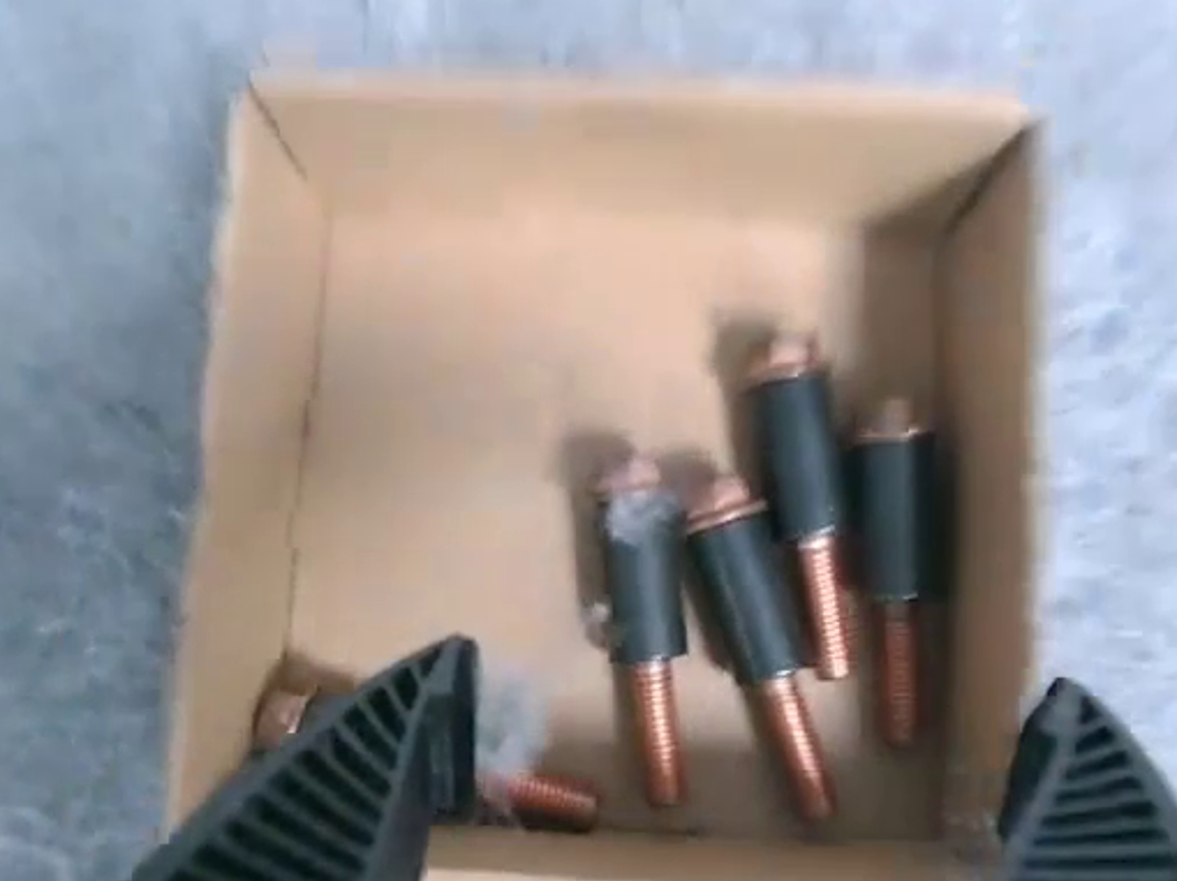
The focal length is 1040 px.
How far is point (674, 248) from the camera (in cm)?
24.8
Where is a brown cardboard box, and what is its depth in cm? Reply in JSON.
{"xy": [484, 278], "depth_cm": 25.0}
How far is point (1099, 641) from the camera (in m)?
0.232
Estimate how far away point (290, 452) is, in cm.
23.6
